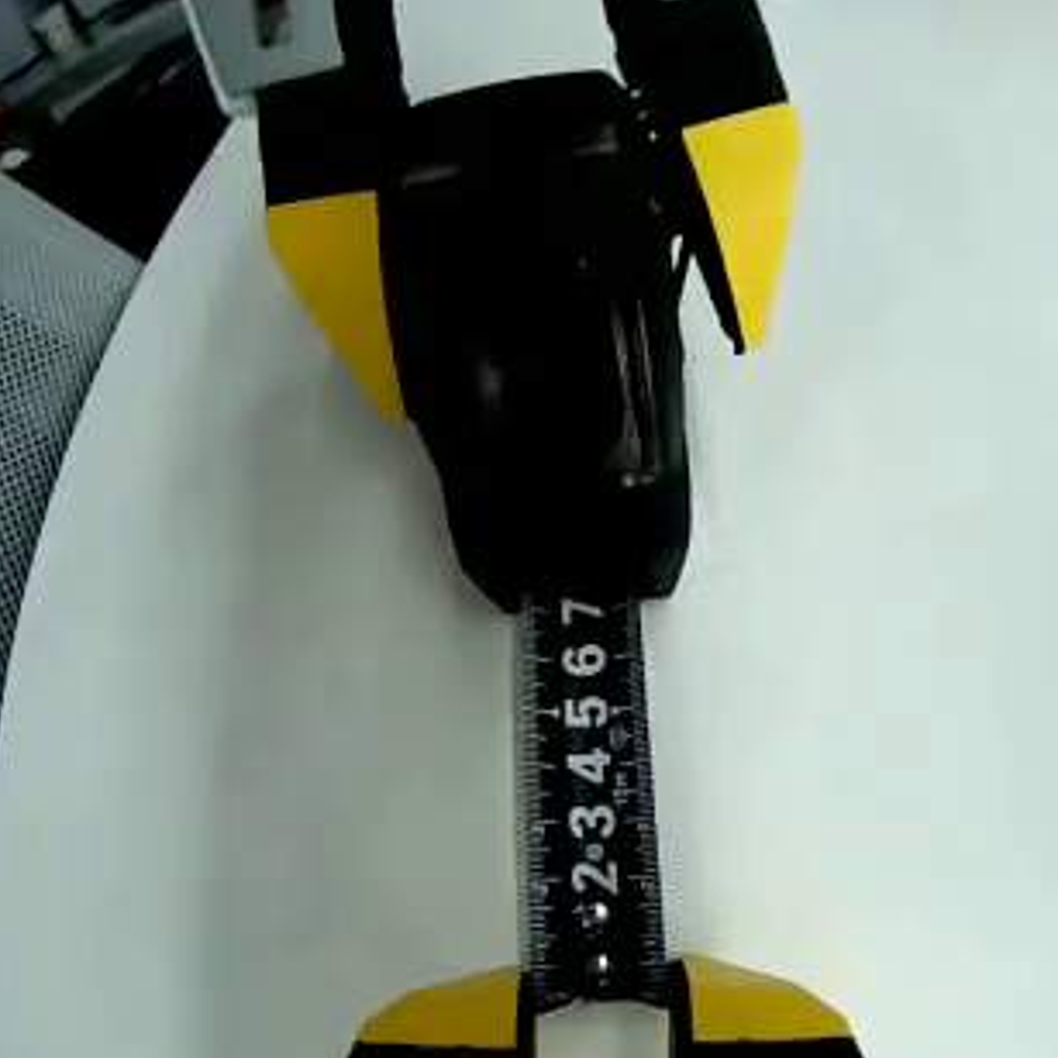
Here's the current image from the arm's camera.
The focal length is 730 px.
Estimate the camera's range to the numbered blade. 11.3 cm.
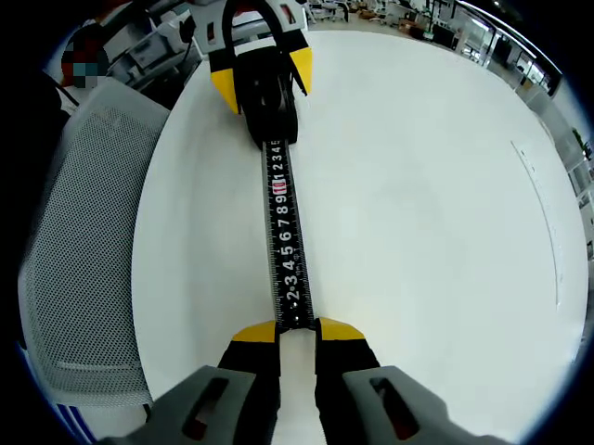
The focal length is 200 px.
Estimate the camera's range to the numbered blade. 11.4 cm.
